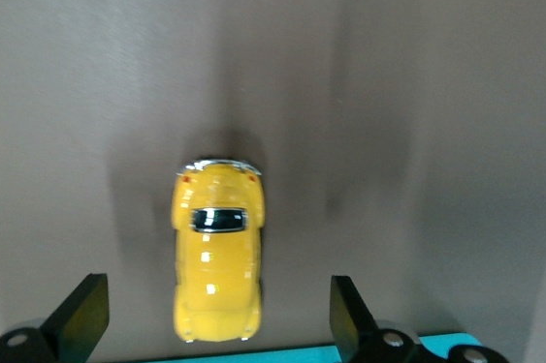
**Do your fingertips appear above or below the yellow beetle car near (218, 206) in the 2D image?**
below

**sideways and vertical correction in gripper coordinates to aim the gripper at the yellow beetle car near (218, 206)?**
left by 0.002 meters and up by 0.031 meters

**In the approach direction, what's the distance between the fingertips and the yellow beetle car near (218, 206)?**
0.011 meters

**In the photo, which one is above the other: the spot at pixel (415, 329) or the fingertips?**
the fingertips

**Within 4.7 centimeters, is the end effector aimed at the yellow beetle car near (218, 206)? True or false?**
true

